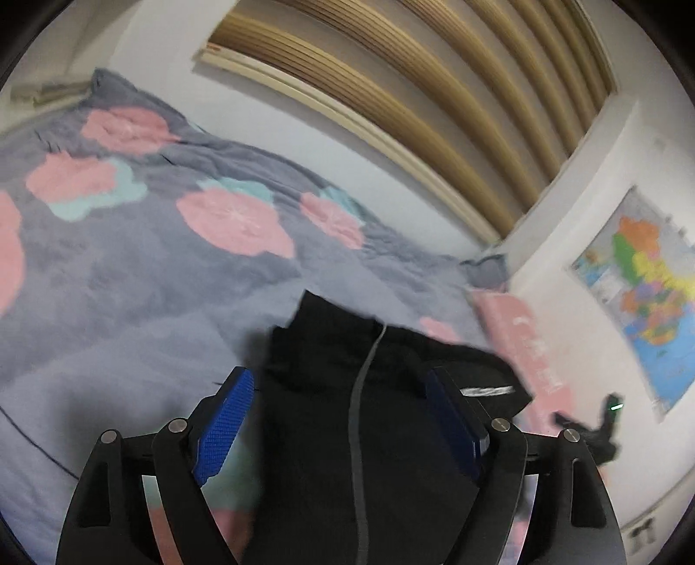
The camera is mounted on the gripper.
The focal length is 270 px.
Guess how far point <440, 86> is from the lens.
59.2 cm
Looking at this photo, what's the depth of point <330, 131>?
69.2 cm
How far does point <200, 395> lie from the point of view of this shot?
21.4 cm
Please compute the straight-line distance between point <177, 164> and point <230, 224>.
23.7 cm
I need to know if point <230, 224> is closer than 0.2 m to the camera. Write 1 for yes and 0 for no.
0
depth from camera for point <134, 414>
15.6 cm
